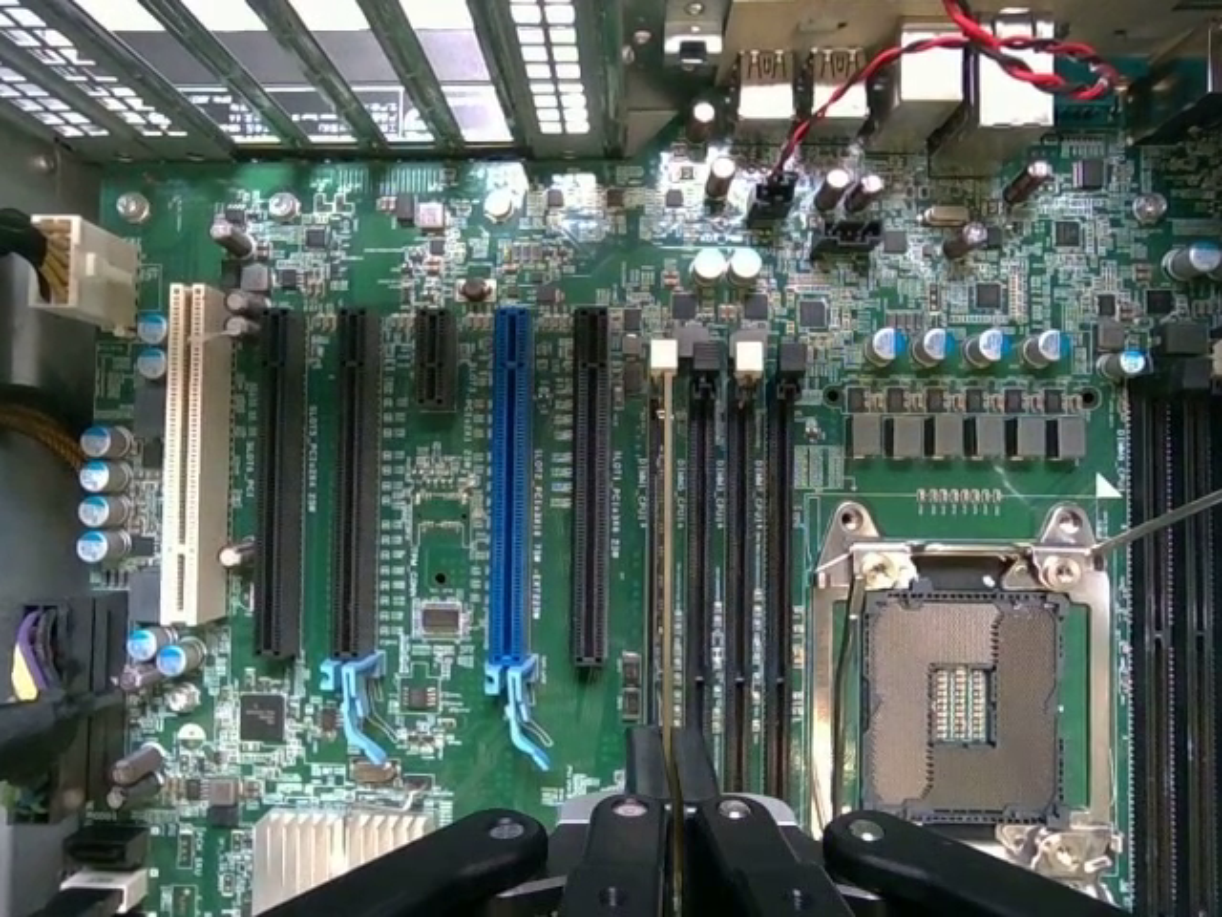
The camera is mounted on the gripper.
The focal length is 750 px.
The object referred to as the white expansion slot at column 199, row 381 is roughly 85 mm long.
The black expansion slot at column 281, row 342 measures 12 mm across.
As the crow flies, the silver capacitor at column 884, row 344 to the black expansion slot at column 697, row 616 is 84 mm.
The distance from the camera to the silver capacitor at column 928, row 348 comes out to 190 mm.
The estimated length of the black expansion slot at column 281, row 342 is 90 mm.
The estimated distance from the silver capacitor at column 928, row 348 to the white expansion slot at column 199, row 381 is 185 mm.
